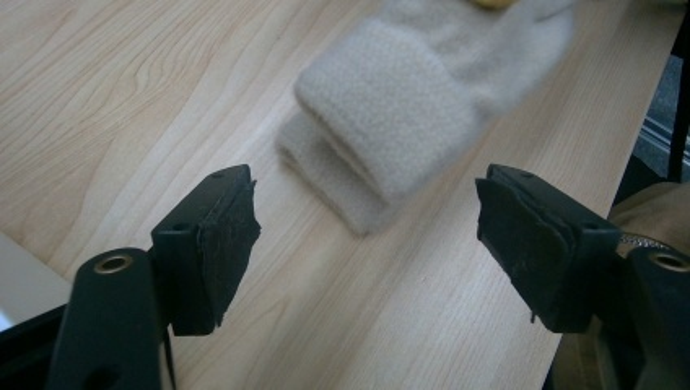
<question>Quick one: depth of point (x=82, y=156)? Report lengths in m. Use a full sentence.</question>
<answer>Point (x=82, y=156) appears at a camera distance of 0.194 metres.</answer>
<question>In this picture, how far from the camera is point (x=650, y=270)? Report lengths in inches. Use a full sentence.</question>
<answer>The z-distance from the camera to point (x=650, y=270) is 2.5 inches.</answer>
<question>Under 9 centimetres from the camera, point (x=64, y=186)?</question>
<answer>No</answer>
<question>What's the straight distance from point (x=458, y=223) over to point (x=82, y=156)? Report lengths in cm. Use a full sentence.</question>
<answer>The distance separating point (x=458, y=223) and point (x=82, y=156) is roughly 21.3 centimetres.</answer>
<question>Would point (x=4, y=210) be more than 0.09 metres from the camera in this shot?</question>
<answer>Yes</answer>
